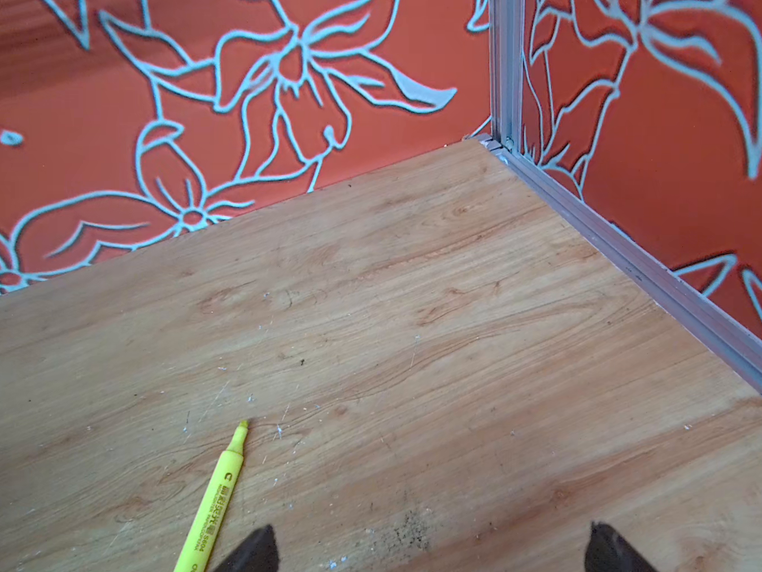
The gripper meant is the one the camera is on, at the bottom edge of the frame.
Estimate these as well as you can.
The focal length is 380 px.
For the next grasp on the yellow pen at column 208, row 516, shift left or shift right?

Left.

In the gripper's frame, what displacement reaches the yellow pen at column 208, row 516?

Left by 137 mm, then down by 116 mm, then forward by 101 mm.

